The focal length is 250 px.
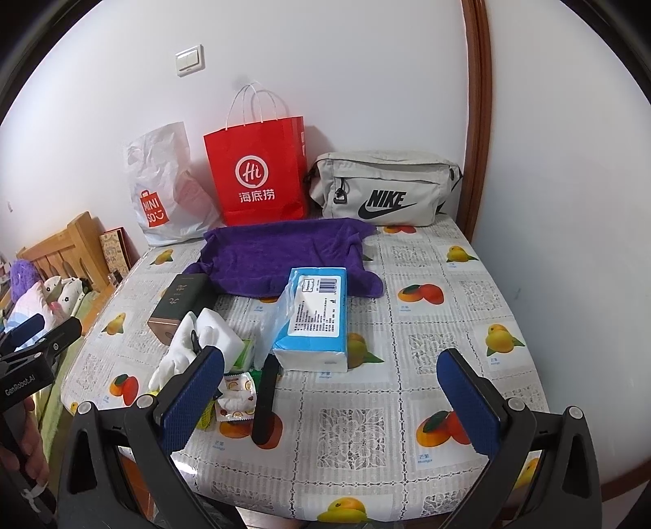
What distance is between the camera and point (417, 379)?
303 mm

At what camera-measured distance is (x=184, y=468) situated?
204mm

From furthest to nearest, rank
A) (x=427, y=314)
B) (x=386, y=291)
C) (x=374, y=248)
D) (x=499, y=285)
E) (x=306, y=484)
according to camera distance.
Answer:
(x=499, y=285) → (x=374, y=248) → (x=386, y=291) → (x=427, y=314) → (x=306, y=484)

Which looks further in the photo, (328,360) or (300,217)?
(300,217)

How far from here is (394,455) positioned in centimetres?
23.0

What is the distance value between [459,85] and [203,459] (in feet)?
3.20

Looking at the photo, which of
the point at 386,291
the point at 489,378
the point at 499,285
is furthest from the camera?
the point at 499,285

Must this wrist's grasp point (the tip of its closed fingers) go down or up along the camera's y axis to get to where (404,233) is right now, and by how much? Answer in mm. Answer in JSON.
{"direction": "up", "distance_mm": 143}

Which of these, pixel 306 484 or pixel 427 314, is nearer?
pixel 306 484

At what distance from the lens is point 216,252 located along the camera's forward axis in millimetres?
549

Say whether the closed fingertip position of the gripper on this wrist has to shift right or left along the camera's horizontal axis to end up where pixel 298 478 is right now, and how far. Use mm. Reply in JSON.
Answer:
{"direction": "left", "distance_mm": 37}

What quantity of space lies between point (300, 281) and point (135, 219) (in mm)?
833

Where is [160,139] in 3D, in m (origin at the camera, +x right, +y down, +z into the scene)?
(-0.404, -0.325, 0.427)

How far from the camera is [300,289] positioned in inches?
14.42

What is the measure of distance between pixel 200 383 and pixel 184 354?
0.23 m

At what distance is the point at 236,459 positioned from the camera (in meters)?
0.23

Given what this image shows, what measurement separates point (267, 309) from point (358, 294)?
0.16 meters

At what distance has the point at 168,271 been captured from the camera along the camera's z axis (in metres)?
0.52

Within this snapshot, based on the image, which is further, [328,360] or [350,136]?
[350,136]

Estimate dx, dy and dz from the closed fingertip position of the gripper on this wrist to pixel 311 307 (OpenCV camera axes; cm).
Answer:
(-2.8, 0.5, 20.8)

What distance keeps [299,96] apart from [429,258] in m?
0.53

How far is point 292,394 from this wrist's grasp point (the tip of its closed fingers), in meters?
0.21

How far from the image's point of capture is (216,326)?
0.29m

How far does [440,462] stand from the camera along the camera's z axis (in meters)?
0.21

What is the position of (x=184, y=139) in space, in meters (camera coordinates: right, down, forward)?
(-0.366, -0.343, 0.481)

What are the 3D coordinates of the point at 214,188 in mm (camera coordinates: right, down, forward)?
(-357, -270, 676)

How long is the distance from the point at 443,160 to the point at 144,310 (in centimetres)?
78.4
